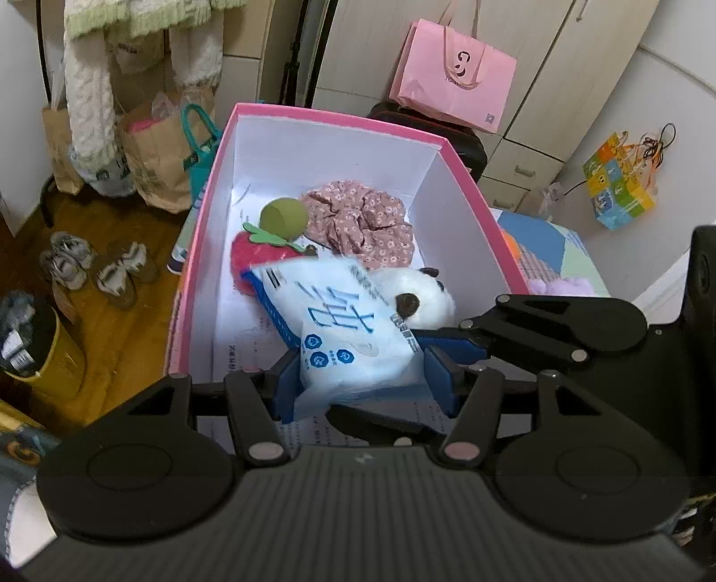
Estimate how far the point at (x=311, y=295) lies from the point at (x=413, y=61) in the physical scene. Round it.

It comes to 82 centimetres.

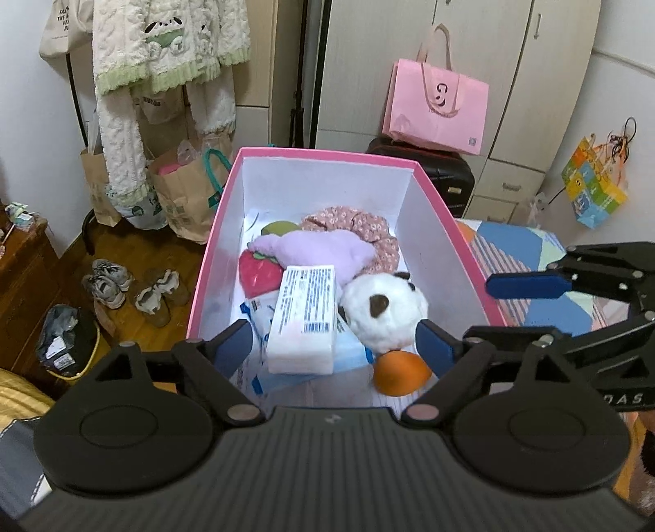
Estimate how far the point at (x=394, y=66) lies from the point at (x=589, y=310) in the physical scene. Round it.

It comes to 86 centimetres.

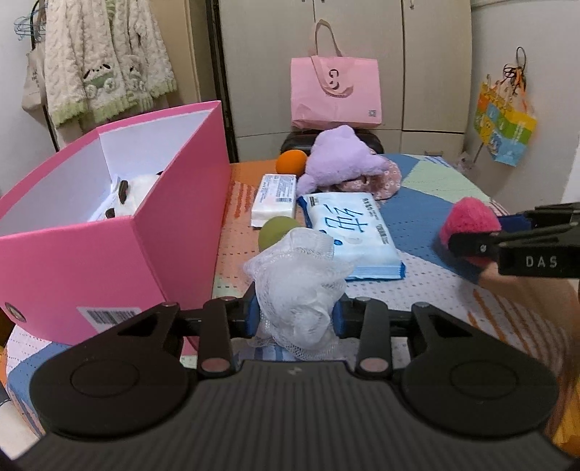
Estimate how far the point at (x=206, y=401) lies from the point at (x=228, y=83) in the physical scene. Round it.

It comes to 107 centimetres.

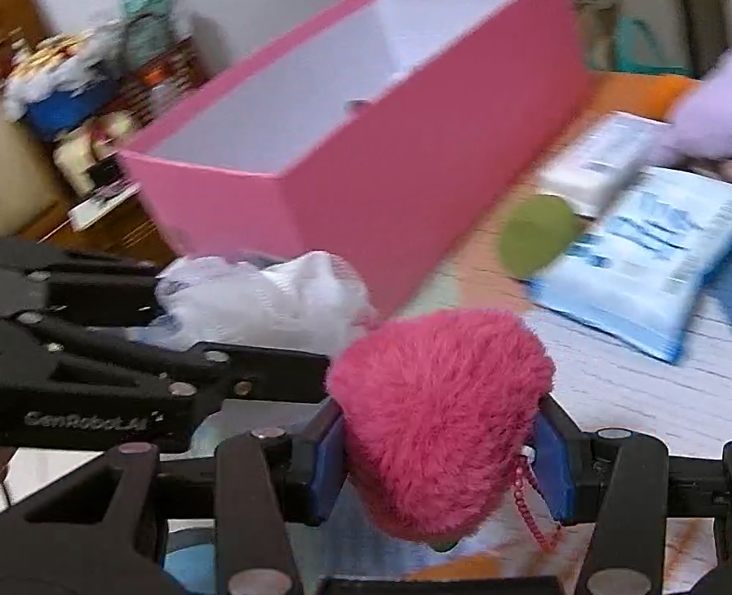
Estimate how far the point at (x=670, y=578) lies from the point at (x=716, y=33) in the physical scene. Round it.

It comes to 118 centimetres.

